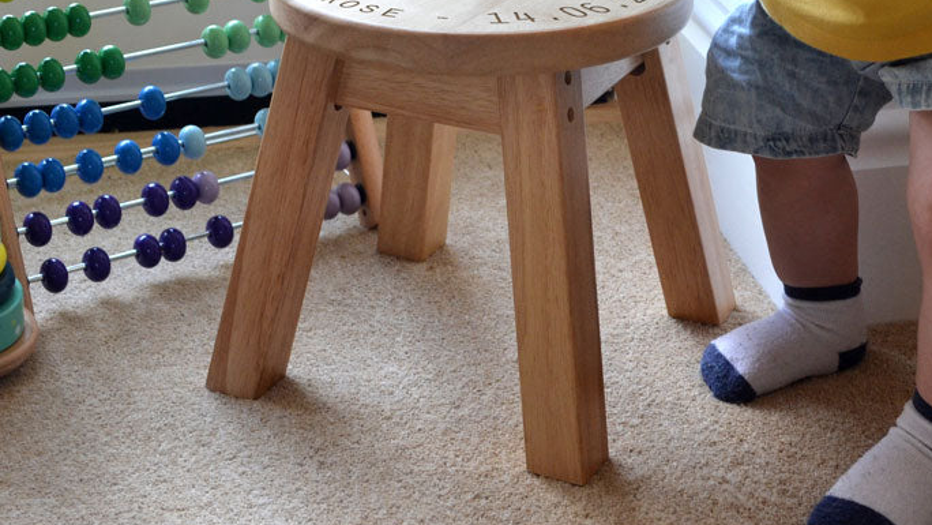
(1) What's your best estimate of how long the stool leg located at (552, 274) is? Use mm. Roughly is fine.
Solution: 229 mm.
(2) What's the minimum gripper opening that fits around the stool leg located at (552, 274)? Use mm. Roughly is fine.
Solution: 47 mm.
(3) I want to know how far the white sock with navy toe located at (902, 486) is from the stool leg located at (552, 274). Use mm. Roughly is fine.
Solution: 231 mm.
